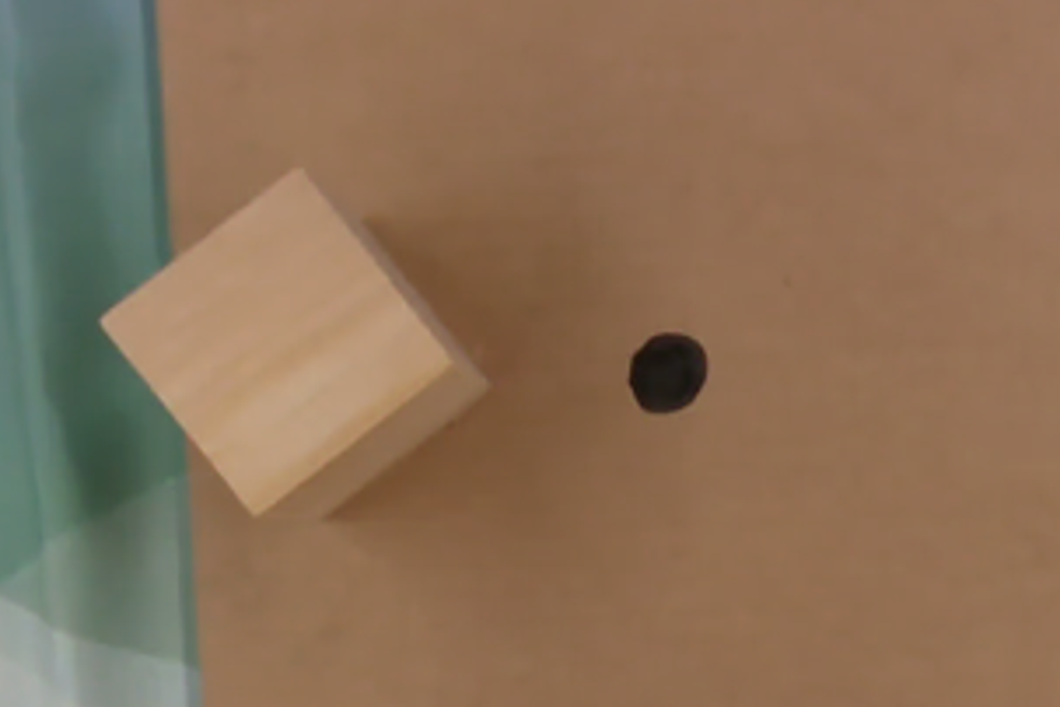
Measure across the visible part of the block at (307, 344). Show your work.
True size ≈ 6.2 cm
Opposite edges: (189, 436), (399, 273)
Size in pixels = √((399 − 189)² + (436 − 273)²) = 266 px
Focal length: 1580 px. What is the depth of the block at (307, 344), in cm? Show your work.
Distance from the camera = focal length × true size / size in pixels = 1580 × 6.2 / 266 = 36.8 cm
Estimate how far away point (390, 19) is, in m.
0.427
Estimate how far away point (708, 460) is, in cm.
42.9
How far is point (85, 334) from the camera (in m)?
0.430
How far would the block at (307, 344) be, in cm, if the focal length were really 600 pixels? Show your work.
Distance from the camera = focal length × true size / size in pixels = 600 × 6.2 / 266 = 14.0 cm
